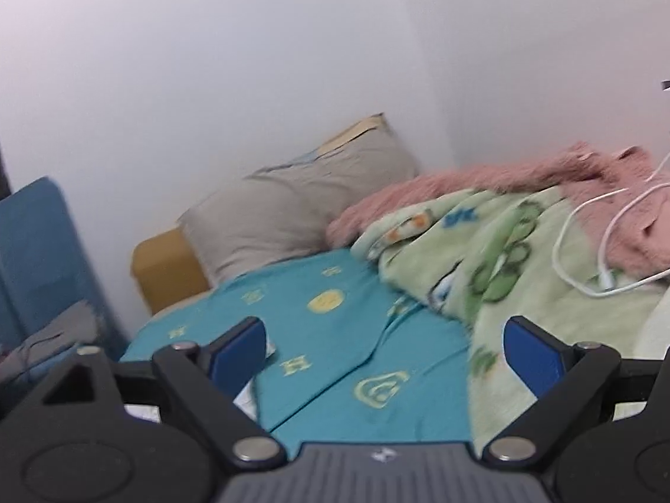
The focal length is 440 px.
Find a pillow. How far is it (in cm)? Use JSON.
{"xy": [272, 216], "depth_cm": 113.9}
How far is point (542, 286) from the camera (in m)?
0.417
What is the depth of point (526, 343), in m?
0.119
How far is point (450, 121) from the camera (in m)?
1.371
